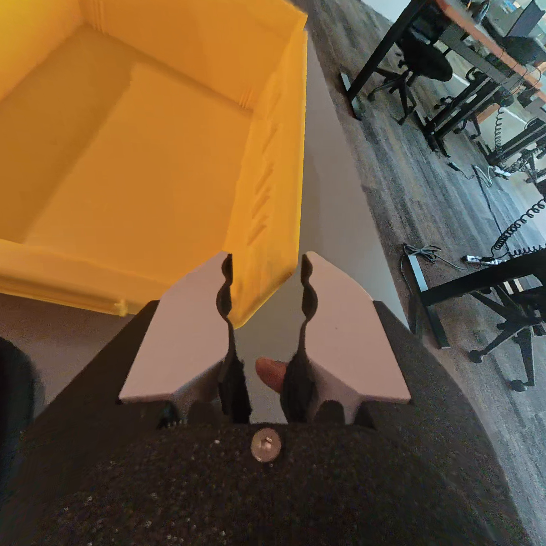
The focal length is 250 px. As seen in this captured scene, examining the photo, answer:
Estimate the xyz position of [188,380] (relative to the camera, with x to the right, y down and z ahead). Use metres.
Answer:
(-0.022, 0.028, 0.066)

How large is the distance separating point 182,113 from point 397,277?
1482 millimetres

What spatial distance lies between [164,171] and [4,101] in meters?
0.117

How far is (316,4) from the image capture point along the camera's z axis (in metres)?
2.728

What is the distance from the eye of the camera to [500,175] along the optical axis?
3108 millimetres

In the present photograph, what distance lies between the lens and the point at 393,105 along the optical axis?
8.356ft

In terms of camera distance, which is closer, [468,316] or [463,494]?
[463,494]

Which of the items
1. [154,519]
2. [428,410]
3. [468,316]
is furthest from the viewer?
[468,316]

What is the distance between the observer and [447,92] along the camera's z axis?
356.5 centimetres

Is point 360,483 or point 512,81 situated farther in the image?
point 512,81

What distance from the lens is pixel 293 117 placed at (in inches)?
6.97

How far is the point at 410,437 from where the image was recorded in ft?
0.183

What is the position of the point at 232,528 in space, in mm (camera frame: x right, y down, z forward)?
(-6, 41, 40)

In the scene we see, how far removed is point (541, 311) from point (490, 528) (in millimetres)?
1901

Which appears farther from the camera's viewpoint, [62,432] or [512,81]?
[512,81]

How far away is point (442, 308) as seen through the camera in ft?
5.045

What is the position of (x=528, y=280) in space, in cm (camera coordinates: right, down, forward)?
(210.0, 6.0, 209.2)

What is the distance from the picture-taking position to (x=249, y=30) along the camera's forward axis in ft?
0.809

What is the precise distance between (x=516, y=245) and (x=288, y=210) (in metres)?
3.307

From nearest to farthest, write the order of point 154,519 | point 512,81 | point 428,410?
point 154,519
point 428,410
point 512,81

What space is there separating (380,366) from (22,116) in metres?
0.287

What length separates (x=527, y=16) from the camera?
2.450m
